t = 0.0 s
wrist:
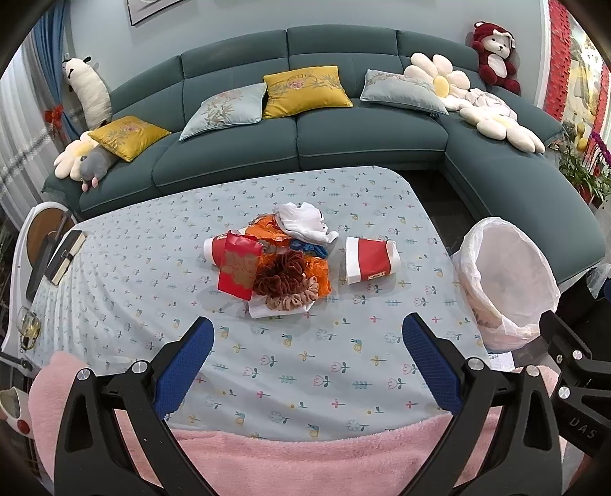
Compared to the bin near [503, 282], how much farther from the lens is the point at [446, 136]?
Around 17.2 inches, I think.
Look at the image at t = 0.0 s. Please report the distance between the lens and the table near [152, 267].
I'd estimate 17.0 inches.
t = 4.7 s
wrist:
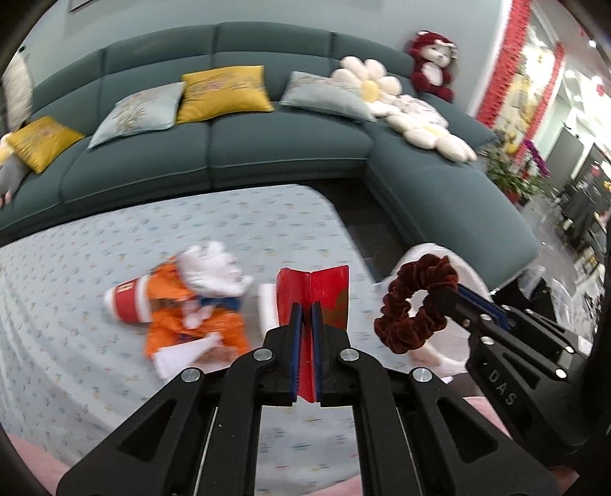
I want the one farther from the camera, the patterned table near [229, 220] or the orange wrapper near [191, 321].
the patterned table
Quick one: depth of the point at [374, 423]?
Estimated at 1.9 inches.
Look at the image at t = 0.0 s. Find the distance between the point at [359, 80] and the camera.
Its depth is about 44.0 inches.
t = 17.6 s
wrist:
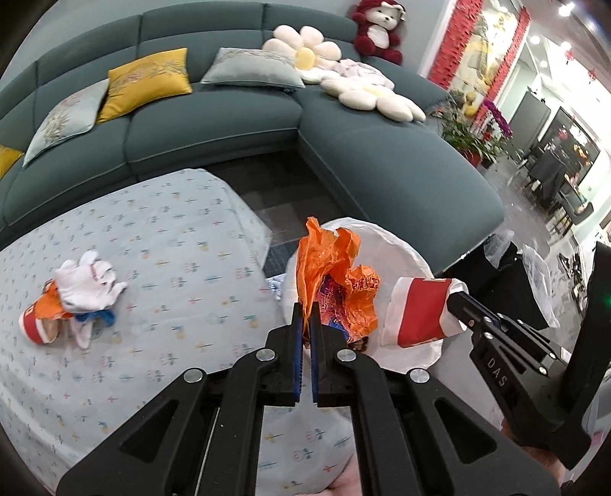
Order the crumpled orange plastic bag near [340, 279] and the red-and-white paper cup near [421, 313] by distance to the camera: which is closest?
Should be the crumpled orange plastic bag.
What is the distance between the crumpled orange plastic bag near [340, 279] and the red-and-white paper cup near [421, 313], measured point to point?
4.1 inches
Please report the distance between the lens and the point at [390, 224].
That's 23.8 inches.
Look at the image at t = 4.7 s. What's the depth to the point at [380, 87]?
Close to 48.2 inches.
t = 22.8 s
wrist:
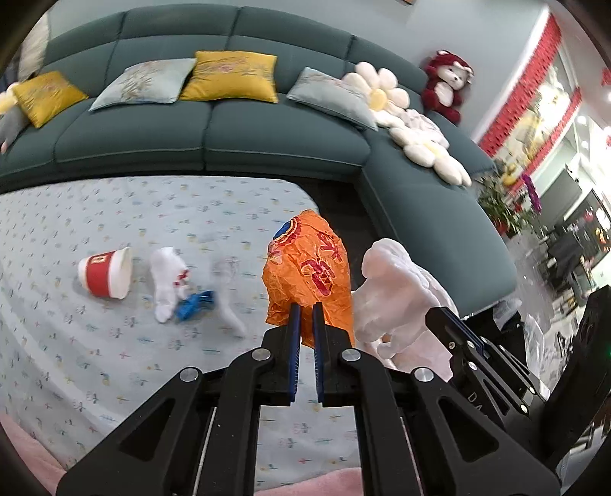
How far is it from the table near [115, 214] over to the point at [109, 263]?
Roughly 6.0 inches in a straight line.
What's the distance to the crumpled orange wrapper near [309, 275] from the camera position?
Estimated at 5.9 inches.
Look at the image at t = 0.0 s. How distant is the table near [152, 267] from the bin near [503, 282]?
Around 32.8 inches.
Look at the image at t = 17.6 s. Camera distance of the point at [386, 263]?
I'd say 16.5 inches.
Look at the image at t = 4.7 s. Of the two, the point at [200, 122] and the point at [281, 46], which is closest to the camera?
It looks like the point at [200, 122] is nearer.
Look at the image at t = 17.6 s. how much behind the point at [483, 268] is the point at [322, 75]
The point at [322, 75] sits 12.5 inches further back.
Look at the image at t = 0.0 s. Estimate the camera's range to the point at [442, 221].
Estimated at 40.8 inches.
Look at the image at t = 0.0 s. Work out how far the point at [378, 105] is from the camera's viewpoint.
It's about 38.5 inches away.
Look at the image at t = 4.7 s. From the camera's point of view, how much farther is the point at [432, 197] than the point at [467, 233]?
My estimate is 3.9 inches.
